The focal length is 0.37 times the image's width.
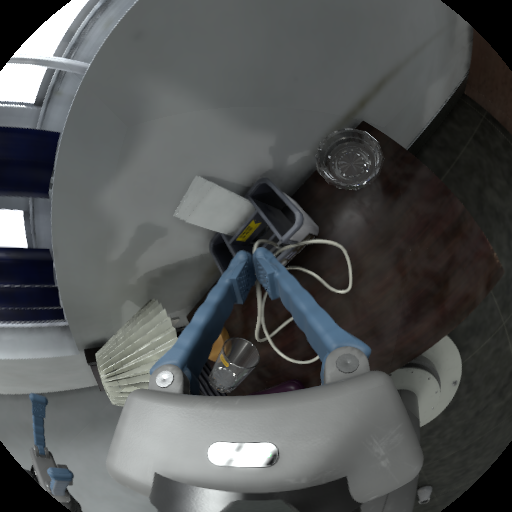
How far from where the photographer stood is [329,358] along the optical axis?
0.209 feet

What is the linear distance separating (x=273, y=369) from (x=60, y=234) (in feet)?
1.28

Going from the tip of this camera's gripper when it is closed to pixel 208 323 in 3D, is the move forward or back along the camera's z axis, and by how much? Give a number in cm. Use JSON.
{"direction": "back", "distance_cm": 7.3}

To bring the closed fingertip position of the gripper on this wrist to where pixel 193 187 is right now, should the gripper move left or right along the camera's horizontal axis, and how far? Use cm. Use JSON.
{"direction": "left", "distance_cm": 7.0}

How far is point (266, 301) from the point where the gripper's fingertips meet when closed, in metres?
0.17

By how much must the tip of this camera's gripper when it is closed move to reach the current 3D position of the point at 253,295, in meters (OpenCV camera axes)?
(-0.003, 0.065, 0.169)

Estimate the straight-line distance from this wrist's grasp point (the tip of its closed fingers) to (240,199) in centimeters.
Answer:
10.1

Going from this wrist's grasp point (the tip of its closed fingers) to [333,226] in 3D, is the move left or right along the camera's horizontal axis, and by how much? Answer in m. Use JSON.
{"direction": "right", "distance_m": 0.115}

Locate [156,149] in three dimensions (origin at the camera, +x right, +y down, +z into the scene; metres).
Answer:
(-0.094, -0.100, 0.142)

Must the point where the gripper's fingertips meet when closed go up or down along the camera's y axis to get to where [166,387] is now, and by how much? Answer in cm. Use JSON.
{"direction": "down", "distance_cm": 4.8}

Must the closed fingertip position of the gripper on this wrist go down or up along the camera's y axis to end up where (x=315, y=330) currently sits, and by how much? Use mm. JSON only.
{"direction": "down", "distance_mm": 29}

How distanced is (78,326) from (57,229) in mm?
273

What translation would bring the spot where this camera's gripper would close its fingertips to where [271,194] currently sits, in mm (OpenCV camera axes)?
(24, -97, 90)

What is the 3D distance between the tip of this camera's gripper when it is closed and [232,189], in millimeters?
120

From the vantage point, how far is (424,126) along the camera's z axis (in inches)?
13.46

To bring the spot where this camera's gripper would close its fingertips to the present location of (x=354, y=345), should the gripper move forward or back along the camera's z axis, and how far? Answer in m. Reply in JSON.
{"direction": "back", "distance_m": 0.108}

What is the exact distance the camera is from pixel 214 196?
0.711 ft

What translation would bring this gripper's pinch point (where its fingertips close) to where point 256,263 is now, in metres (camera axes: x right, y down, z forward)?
(0.002, -0.001, -0.016)

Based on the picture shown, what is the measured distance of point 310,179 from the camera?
0.28 meters

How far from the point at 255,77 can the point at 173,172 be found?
0.13 meters
